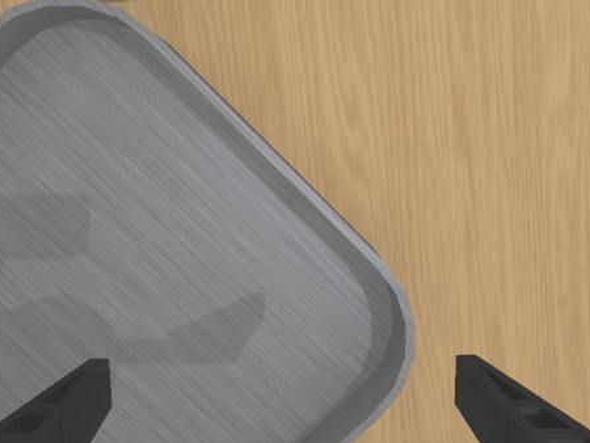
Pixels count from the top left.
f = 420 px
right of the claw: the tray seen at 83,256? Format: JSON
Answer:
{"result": false}
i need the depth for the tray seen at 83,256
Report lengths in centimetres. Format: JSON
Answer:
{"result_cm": 25.5}
